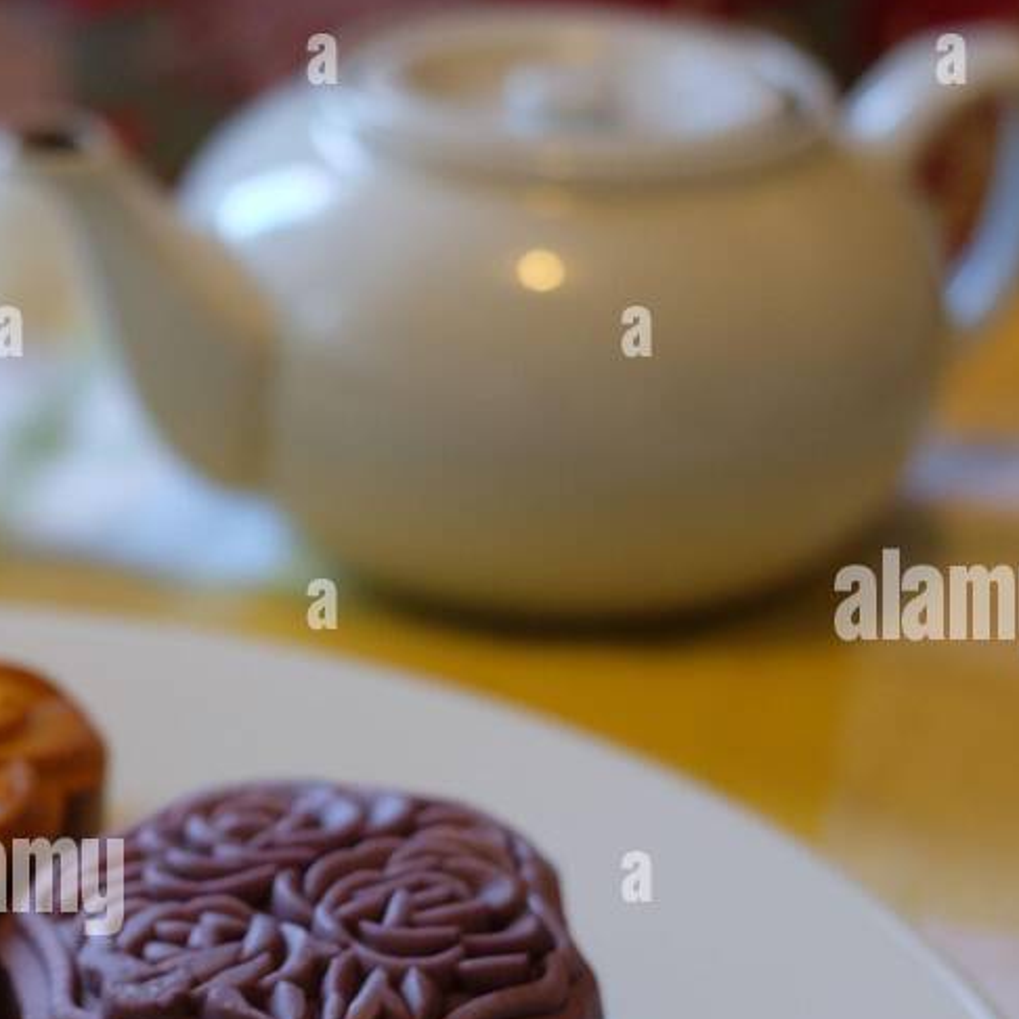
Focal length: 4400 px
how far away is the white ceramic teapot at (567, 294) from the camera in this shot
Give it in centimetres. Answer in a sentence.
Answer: Looking through the camera, the white ceramic teapot at (567, 294) is about 64.2 cm away.
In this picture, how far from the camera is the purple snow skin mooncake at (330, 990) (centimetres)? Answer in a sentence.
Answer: The purple snow skin mooncake at (330, 990) lies at roughly 51.4 cm from the camera.
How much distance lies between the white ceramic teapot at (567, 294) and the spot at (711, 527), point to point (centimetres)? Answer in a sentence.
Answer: A straight line from the white ceramic teapot at (567, 294) to the spot at (711, 527) would be 4.3 cm long.
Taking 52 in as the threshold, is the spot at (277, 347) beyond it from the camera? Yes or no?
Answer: no
